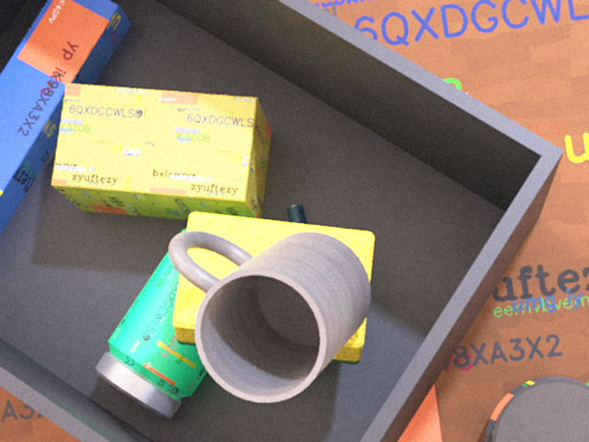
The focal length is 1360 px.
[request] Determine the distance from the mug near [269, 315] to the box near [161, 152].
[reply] 5.2 inches
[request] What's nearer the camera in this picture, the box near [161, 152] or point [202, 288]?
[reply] point [202, 288]
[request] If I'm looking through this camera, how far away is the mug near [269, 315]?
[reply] 29.6 inches
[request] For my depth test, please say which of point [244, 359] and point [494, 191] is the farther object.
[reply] point [494, 191]
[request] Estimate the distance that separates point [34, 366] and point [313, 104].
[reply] 9.7 inches
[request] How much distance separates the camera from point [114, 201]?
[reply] 33.4 inches
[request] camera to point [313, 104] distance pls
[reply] 35.1 inches
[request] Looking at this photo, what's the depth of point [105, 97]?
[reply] 32.6 inches
